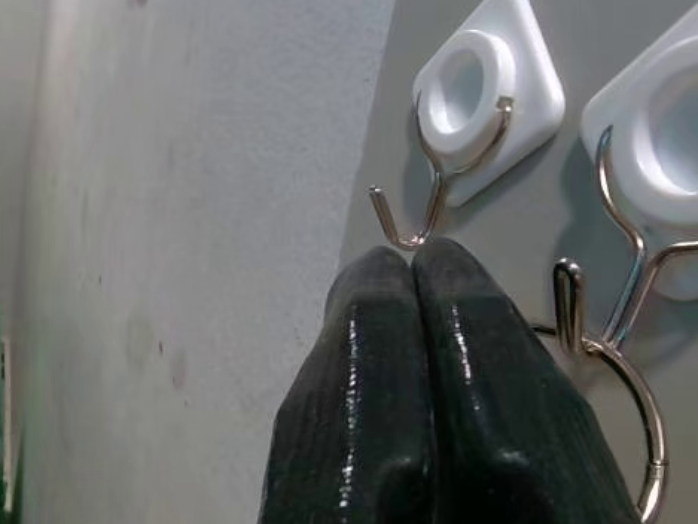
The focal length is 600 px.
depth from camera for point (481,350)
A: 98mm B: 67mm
B
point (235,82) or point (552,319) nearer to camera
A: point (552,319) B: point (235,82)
A
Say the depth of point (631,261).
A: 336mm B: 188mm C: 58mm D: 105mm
D
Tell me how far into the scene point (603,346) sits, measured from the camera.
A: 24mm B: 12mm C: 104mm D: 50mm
C
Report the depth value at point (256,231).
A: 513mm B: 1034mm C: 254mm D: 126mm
C
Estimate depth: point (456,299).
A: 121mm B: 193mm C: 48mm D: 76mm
D
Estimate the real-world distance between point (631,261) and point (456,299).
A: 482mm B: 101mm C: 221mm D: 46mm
D
